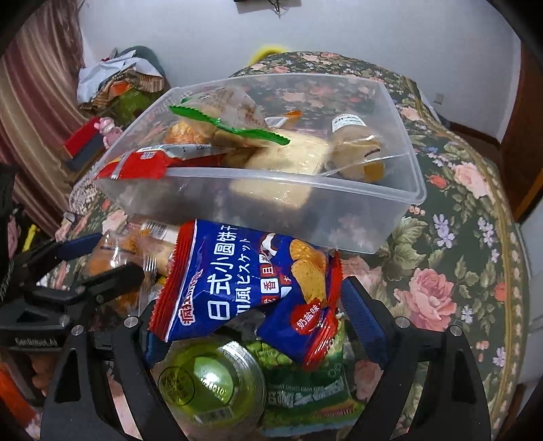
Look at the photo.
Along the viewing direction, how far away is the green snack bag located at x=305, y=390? about 79 millimetres
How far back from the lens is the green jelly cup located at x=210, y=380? about 78 millimetres
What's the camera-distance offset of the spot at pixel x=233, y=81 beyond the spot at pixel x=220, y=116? about 63 millimetres
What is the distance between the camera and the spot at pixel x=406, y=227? about 136 millimetres
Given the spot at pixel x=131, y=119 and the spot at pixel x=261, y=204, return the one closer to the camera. the spot at pixel x=261, y=204
